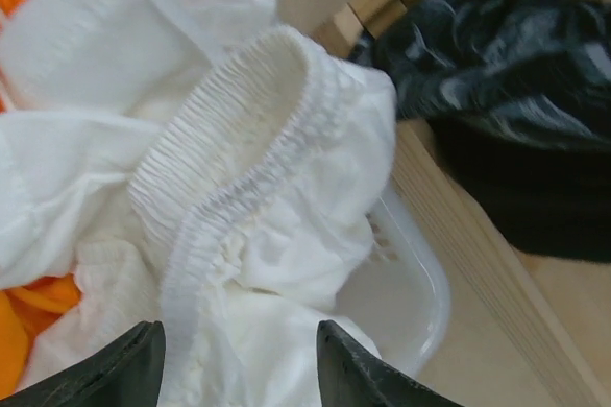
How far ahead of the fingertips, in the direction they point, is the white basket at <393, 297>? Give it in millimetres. In the pointing direction, the distance still to close between the jaws and the white basket at <393, 297> is 85 mm.
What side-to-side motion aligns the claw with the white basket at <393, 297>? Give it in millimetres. Centering the tool tip on the white basket at <393, 297> calls for a sideways translation of 88 mm to the right.
